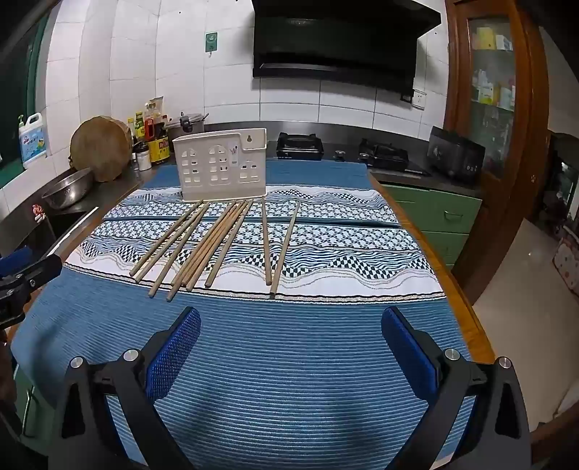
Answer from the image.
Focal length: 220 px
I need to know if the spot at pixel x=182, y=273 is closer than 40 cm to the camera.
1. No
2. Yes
2.
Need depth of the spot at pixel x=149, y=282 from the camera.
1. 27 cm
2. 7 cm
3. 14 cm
1.
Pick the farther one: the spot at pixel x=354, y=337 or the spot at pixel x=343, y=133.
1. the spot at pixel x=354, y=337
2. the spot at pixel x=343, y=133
2.
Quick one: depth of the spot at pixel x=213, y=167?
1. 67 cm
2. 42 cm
2.
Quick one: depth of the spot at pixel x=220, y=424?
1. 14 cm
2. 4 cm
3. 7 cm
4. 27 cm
1.
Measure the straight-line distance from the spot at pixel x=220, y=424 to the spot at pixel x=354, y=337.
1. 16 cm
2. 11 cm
1.
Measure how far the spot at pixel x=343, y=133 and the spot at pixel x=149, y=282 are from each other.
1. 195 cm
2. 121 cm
2.
